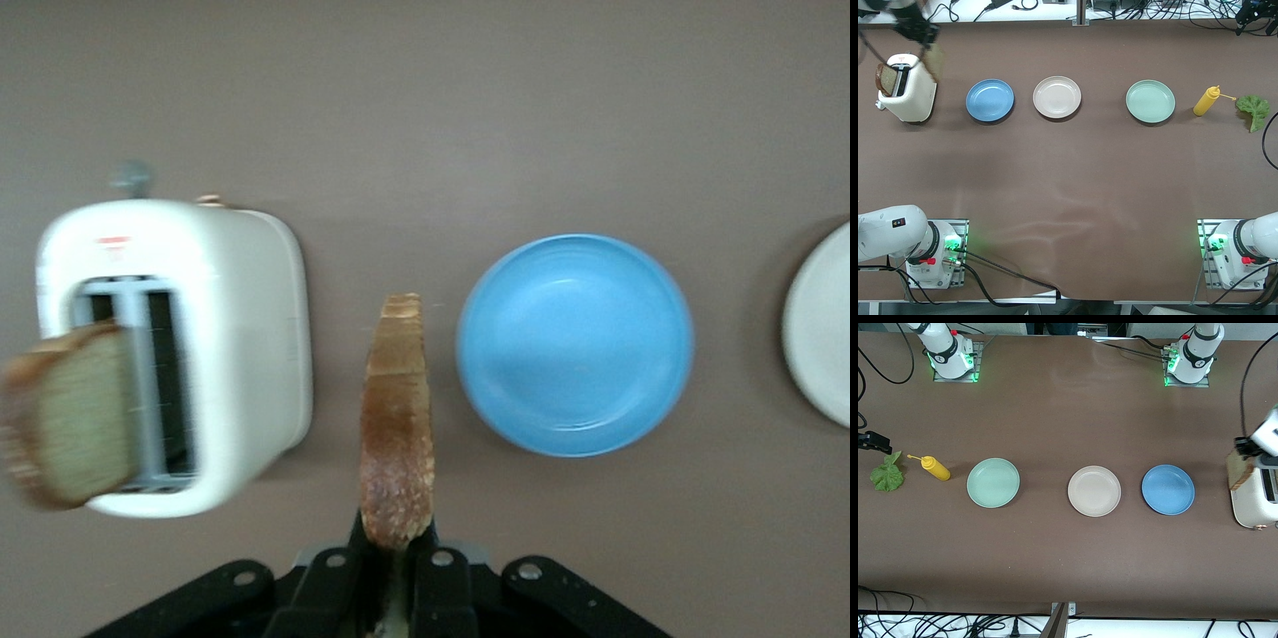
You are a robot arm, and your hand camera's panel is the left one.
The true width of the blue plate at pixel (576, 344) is 0.202 m.
